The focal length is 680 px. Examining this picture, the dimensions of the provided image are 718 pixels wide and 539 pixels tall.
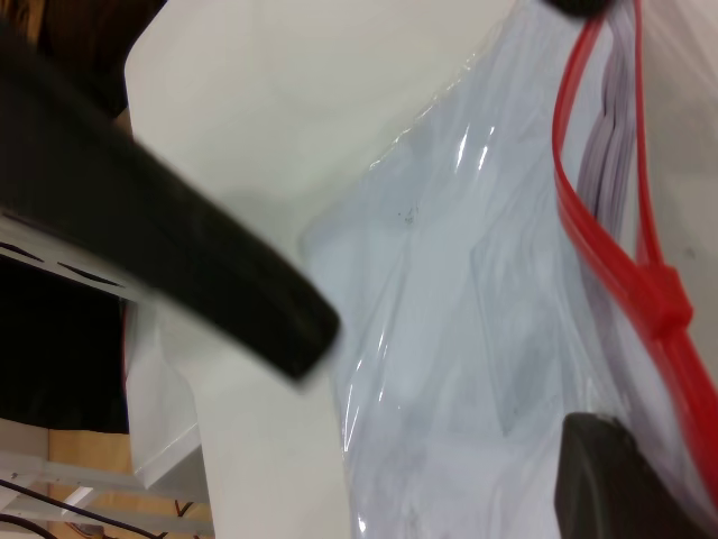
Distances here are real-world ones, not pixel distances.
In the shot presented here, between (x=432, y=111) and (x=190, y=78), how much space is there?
0.298 metres

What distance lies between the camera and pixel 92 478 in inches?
35.01

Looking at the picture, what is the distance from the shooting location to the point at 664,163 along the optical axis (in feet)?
0.888

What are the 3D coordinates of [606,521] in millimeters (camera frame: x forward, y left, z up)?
(87, -32, -31)

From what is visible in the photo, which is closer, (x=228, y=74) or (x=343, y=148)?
(x=343, y=148)

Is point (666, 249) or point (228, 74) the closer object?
point (666, 249)

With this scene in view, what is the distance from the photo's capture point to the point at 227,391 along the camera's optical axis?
1.361 ft

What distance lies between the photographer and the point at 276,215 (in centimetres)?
43.9

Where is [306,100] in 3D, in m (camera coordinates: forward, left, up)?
(0.458, 0.031, 0.117)

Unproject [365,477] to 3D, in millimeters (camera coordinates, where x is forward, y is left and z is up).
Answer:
(321, -6, -95)

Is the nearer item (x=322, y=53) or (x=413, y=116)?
(x=413, y=116)

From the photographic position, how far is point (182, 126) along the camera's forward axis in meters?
0.571

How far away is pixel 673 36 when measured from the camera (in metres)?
0.286

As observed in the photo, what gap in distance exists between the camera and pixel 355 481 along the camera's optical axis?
32.5 cm

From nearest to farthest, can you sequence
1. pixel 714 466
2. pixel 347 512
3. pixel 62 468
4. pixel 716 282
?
1. pixel 714 466
2. pixel 716 282
3. pixel 347 512
4. pixel 62 468

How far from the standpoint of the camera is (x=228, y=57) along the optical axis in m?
0.555

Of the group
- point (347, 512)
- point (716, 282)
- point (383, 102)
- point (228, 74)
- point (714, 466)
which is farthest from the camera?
point (228, 74)

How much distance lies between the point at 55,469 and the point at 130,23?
1115 mm

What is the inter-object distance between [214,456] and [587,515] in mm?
341

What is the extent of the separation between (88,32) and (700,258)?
162.3 centimetres

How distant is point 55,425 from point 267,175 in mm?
680

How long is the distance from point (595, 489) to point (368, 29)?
38.9cm

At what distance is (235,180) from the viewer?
0.488m
